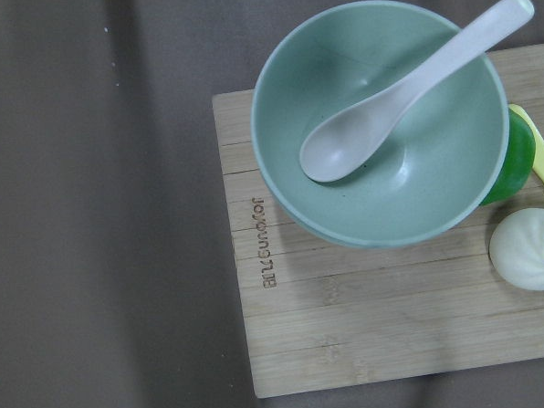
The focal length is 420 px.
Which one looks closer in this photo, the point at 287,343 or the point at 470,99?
the point at 470,99

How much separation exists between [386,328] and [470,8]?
0.27m

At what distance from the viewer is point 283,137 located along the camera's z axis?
0.846 ft

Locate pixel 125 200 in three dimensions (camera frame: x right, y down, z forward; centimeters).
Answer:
(-11.9, -0.3, 34.6)

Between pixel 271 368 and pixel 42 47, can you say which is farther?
pixel 42 47

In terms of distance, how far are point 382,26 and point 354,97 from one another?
0.165 ft

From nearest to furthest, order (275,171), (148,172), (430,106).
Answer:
(275,171) → (430,106) → (148,172)

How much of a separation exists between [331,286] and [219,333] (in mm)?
98

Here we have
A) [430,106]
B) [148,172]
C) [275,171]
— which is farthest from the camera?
[148,172]

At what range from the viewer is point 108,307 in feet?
1.13

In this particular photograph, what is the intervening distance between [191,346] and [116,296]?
0.240 ft

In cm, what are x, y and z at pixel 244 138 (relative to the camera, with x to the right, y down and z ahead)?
(-2.2, -5.2, 33.4)

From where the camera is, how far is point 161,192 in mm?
344

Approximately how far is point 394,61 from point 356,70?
0.02 meters

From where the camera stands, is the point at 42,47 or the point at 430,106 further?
the point at 42,47

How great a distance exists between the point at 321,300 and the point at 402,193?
0.11 m

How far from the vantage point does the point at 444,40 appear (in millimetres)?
236

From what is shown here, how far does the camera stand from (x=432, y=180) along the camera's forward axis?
25.7cm

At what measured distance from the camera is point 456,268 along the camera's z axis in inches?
12.76

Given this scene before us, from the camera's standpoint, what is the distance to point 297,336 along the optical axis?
327 mm

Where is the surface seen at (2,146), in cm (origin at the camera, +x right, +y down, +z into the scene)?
(-22.3, -4.8, 35.3)

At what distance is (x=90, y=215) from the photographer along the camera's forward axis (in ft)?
1.14

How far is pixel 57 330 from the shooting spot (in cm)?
34.5
